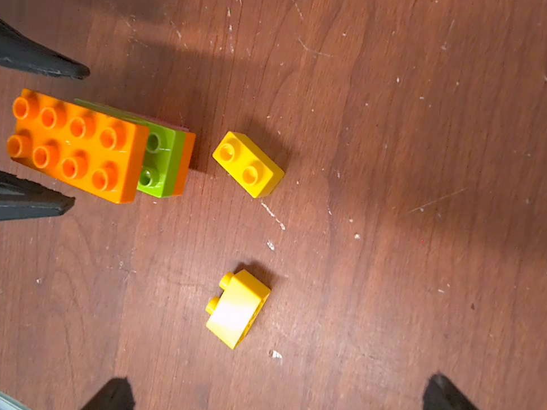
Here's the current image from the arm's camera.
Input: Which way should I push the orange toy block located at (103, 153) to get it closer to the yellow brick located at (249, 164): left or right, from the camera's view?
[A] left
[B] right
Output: B
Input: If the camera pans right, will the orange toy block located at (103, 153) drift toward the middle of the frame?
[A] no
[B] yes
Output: A
